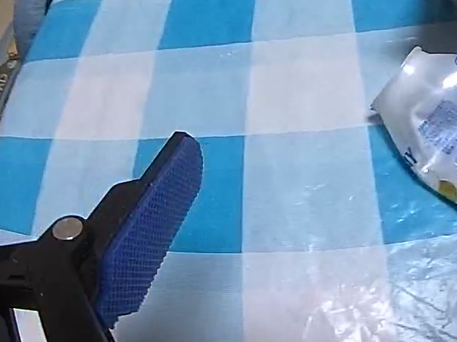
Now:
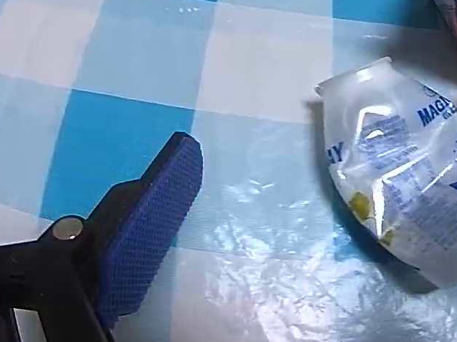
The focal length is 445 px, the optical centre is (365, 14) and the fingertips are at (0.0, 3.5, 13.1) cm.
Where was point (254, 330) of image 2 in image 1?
[317, 316]
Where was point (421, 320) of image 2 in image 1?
out of view
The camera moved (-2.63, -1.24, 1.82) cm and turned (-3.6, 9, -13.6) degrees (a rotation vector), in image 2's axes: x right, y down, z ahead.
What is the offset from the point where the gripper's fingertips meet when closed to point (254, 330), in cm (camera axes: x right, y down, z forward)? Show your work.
Same point in image 1: (317, 316)
Lens distortion: large, but it has little effect on this depth
With the camera's turn undone = (317, 316) rotated by (3.6, -9, 13.6) degrees = (181, 261)
Parallax in x = 181 − 254 = -73 px
Pixels from centre = 181 − 365 = -184 px
Depth = (focal length × move right − pixels from centre × move ahead) / parallax = (445 × (-2.63) − (-184) × 1.82) / (-73) = (-1170.35 − (-334.88)) / (-73) = -835.47 / (-73) = 11.4 cm
Right of the camera ≈ -3.6 cm
Down from the camera ≈ 10.3 cm
From the fingertips = (right, down, depth) − fingertips = (-3.6, 10.3, 11.4) − (0.0, 3.5, 13.1) = (-3.6, 6.8, -1.7) cm
Between the fingers? no
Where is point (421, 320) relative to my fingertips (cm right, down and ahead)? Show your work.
Same point in image 1: out of view, so can't triangulate
Depth ≈ 13.2 cm
Right of the camera ≈ 2.0 cm
Down from the camera ≈ 11.1 cm
From the fingertips = (right, down, depth) − fingertips = (2.0, 11.1, 13.2) − (0.0, 3.5, 13.1) = (2.0, 7.6, 0.1) cm
Between the fingers? no
